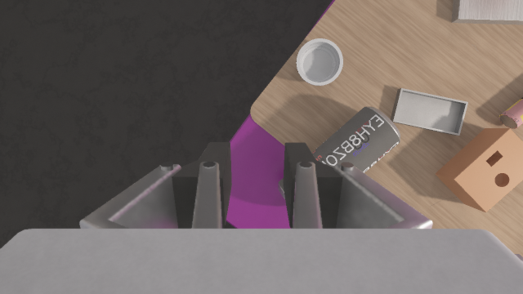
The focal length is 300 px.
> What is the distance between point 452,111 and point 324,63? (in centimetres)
15.7 cm
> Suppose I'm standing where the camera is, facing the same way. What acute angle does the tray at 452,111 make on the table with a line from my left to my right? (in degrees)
12 deg
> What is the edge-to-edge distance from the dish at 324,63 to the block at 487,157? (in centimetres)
16.2 cm
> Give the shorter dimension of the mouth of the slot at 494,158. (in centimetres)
0.9 cm
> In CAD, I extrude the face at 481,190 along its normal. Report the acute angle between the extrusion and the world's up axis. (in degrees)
0 deg
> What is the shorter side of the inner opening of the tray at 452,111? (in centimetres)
3.4 cm
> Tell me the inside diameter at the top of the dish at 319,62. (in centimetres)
4.4 cm
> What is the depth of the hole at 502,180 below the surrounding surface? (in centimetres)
0.8 cm
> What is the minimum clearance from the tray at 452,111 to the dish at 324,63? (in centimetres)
7.2 cm
